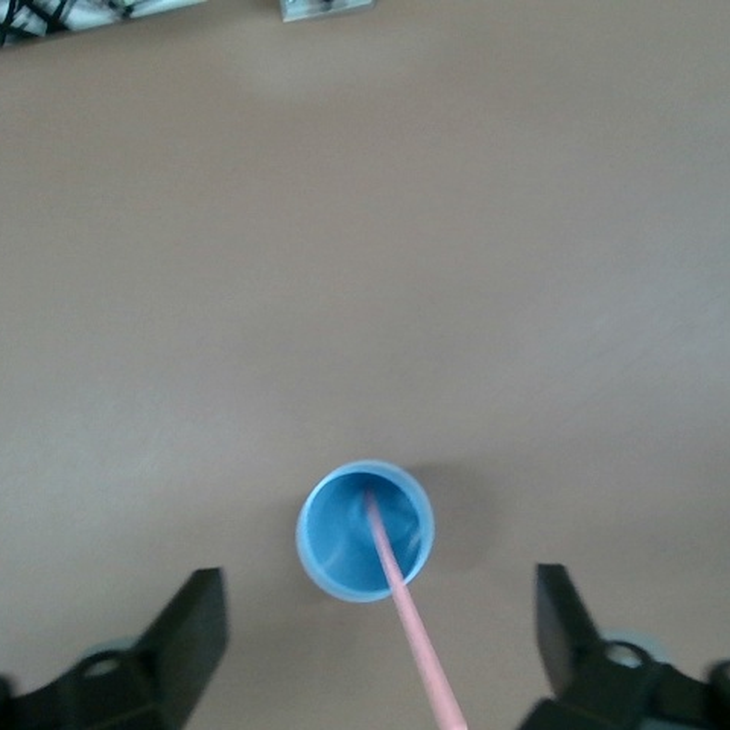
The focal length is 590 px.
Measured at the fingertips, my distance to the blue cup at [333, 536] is 23.5 centimeters.
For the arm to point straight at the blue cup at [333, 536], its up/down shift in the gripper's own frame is 7.7 centimeters down.
